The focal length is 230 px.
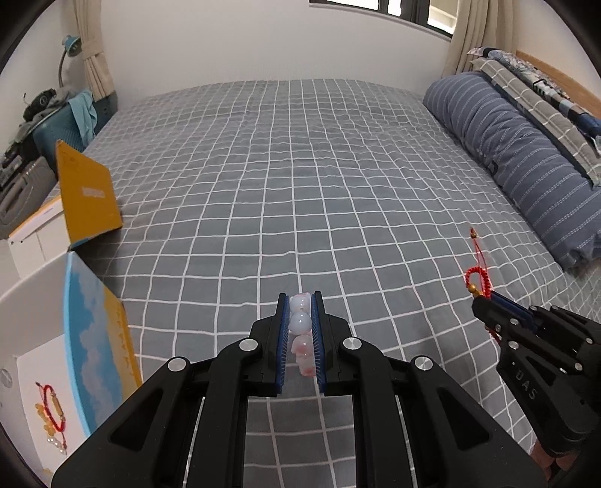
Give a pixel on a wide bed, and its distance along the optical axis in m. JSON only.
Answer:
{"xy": [300, 169], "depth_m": 0.450}

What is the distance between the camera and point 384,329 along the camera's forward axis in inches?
9.20

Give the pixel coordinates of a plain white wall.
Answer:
(244, 41)

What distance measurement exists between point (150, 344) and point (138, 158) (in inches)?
21.31

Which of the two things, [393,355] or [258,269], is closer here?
[393,355]

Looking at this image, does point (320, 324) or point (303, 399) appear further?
point (303, 399)

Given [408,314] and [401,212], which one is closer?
[408,314]

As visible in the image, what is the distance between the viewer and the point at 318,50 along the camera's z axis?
2.353 ft

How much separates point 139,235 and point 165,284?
0.131 m

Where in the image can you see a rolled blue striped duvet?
(526, 158)

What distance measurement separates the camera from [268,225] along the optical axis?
0.339 m

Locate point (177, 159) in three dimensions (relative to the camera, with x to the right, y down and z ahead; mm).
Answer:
(-297, -215, 488)

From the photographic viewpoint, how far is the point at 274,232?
0.330 m

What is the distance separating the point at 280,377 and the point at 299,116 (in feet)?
2.386

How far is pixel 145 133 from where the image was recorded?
2.022 ft

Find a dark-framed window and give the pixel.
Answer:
(413, 6)

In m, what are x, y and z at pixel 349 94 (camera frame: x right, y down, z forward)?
(0.197, -0.588, 0.736)

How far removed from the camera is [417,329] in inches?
9.18

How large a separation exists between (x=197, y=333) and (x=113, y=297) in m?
0.123

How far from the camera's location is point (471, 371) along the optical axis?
0.628 ft

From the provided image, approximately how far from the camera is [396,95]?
2.553ft
